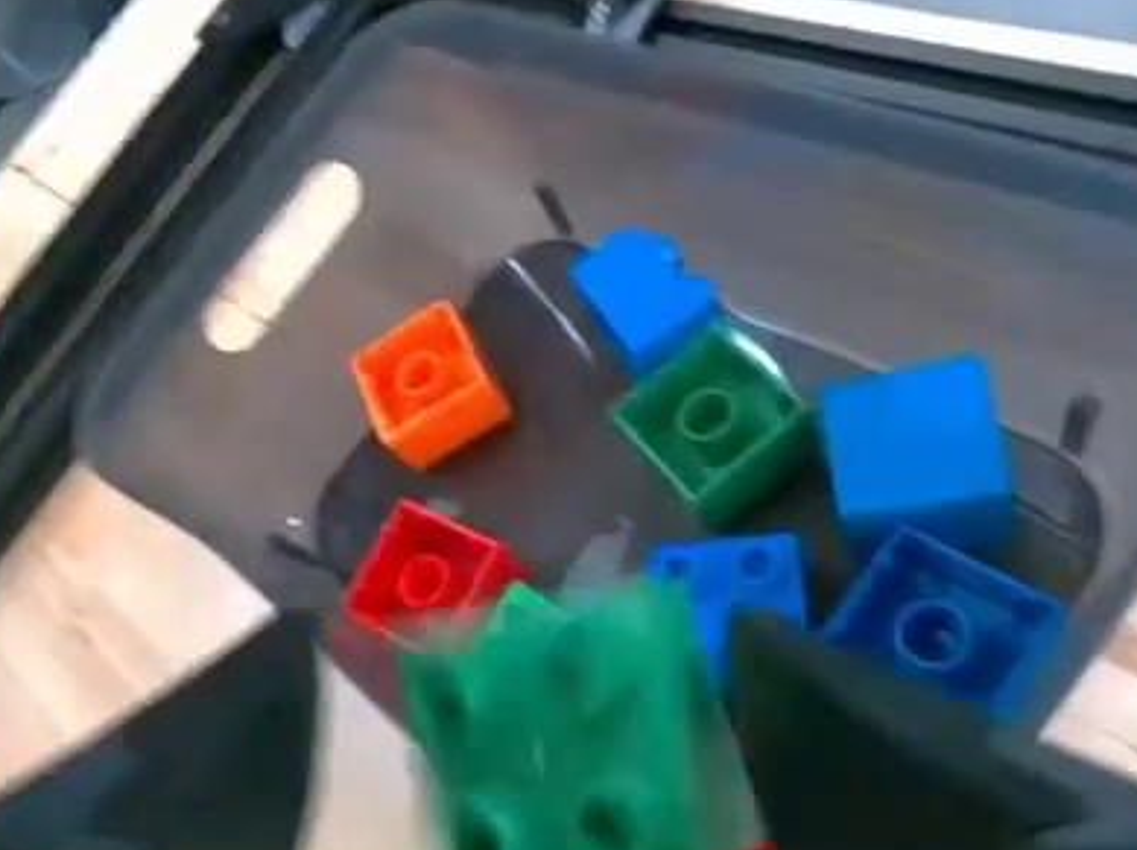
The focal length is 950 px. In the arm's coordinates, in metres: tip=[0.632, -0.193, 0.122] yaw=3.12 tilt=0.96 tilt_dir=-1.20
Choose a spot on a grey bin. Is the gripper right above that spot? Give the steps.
Grey bin: pixel (1129, 246)
Where the gripper would land: (757, 805)
Offset right in the image ~ 0.099 m
Offset up in the image ~ 0.111 m
Image right, in the arm's axes = (cos(yaw), sin(yaw)) = (cos(3.12), sin(3.12)) = (-1.000, 0.022)
Image up, in the arm's axes = (-sin(yaw), cos(yaw)) = (-0.022, -1.000)
Move = offset right * image right + offset up * image up = 0.099 * (-1.000, 0.022) + 0.111 * (-0.022, -1.000) = (-0.101, -0.109) m
Goal = tip + move = (0.632, -0.193) + (-0.101, -0.109) = (0.531, -0.302) m
Distance to move = sqrt((-0.101)**2 + (-0.109)**2) = 0.149 m
Lined up (within 0.02 m)? 0.149 >= 0.02, so no
